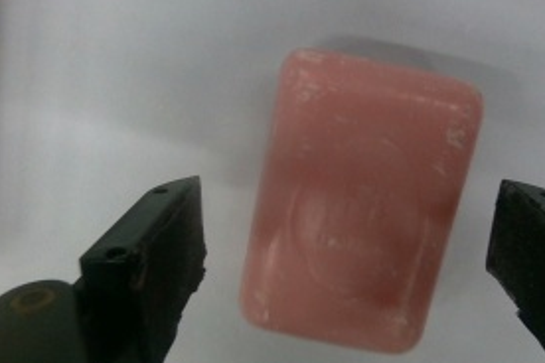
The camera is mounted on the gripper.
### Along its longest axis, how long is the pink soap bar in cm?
around 7.3 cm

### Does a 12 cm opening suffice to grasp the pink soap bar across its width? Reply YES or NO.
YES

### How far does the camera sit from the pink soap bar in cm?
around 10.4 cm

